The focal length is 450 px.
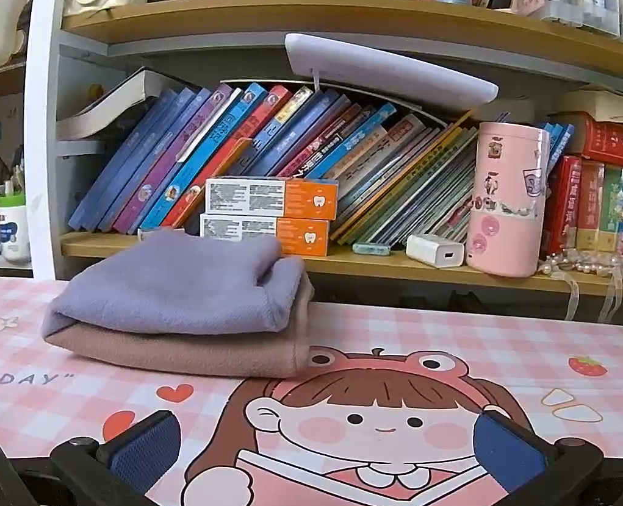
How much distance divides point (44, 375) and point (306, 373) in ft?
0.653

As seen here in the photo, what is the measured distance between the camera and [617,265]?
0.460 metres

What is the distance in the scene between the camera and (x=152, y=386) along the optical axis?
29.0 cm

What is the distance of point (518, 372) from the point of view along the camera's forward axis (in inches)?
13.01

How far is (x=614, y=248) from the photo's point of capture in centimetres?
54.1

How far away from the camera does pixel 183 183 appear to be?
0.558 m

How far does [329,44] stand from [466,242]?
26.1 cm

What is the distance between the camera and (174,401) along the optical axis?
0.900 feet

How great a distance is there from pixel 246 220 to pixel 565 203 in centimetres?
39.0

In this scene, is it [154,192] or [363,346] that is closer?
[363,346]

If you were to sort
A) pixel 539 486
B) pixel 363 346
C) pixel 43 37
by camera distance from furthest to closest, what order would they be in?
pixel 43 37 > pixel 363 346 > pixel 539 486

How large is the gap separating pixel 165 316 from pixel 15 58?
0.506 m

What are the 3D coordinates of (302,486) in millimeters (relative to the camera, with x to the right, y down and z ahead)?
(-5, 114, 203)

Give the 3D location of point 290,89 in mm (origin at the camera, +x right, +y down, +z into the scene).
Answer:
(-27, -202, 536)

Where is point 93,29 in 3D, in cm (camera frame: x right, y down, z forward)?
(-27.6, -29.3, 48.6)

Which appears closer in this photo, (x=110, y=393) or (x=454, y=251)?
(x=110, y=393)

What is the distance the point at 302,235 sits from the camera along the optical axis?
19.70 inches

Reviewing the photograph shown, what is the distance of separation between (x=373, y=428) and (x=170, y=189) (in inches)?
16.51

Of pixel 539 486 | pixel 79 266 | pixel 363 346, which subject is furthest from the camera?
pixel 79 266

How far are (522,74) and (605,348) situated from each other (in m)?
0.385

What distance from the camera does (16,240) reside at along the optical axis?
57.1 centimetres

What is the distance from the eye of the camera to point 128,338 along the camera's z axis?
30.2cm

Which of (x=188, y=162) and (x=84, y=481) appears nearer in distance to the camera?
(x=84, y=481)
